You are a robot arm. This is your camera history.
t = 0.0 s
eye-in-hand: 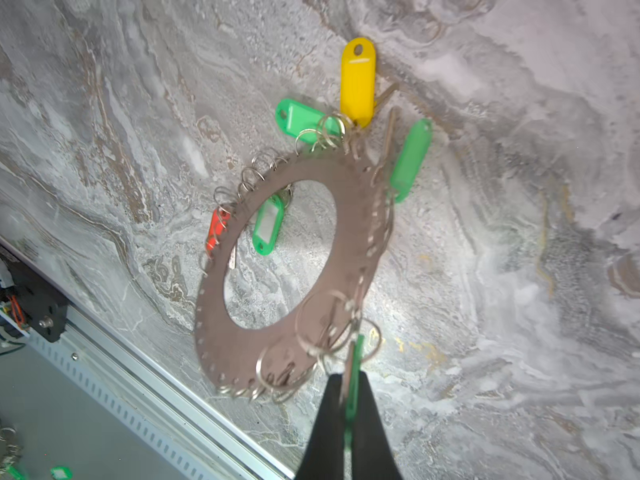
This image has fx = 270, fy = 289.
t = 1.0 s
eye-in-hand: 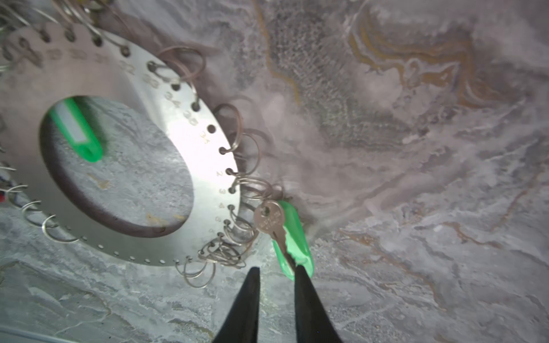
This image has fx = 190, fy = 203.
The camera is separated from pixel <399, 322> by 16.1 cm.
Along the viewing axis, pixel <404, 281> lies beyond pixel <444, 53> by 5.6 cm.
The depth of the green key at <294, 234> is 10.8 cm.
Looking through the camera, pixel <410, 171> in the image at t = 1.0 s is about 10.8 cm away.
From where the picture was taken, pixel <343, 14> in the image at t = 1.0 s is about 8.2 cm away.
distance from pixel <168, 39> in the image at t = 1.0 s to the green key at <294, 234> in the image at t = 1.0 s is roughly 11.1 cm
